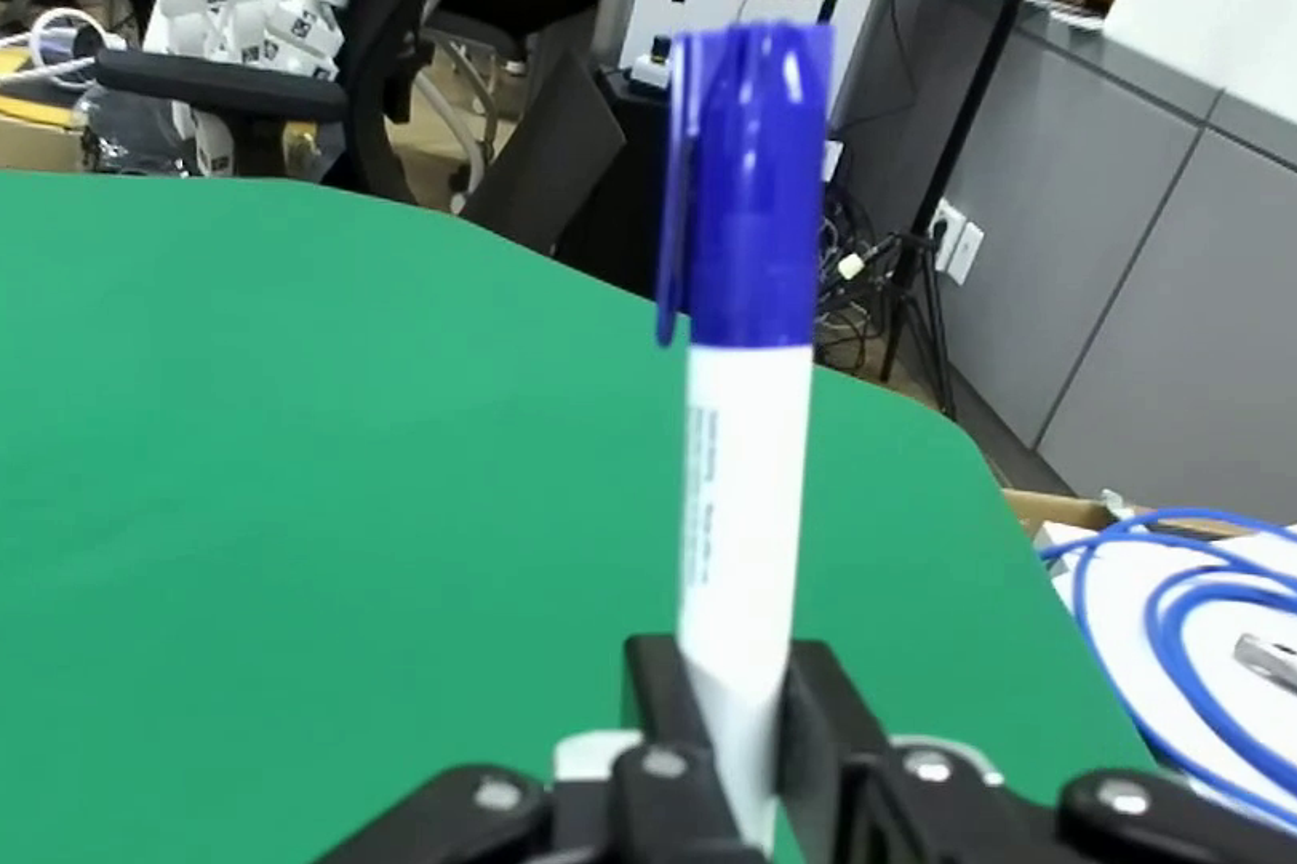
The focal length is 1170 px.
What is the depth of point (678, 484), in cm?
52.4
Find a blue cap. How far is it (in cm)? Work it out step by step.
Location: (742, 218)
Opposite edges: (667, 180), (822, 189)
Apparent span = sqrt((822 - 667)**2 + (189 - 180)**2) = 155 px
True span ~ 1.9 cm
Depth = focal length * true span / apparent span = 1170 * 1.9 / 155 = 14.3 cm
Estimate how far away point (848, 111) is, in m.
3.036
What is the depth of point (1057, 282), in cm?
254.3
